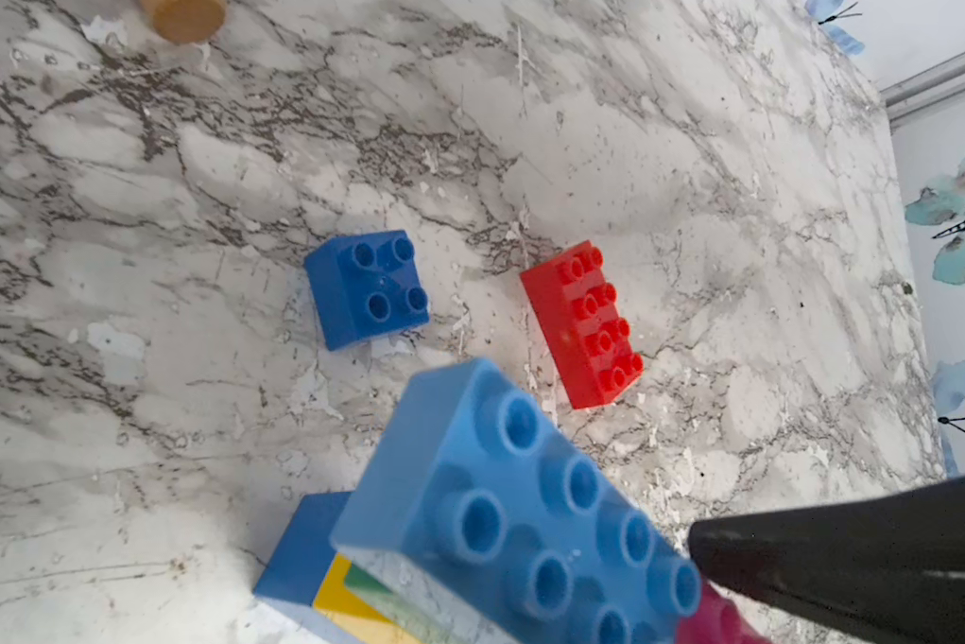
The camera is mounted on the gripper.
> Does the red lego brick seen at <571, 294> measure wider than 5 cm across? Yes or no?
No
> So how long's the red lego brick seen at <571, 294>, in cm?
6 cm
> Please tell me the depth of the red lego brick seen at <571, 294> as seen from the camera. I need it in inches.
11 in
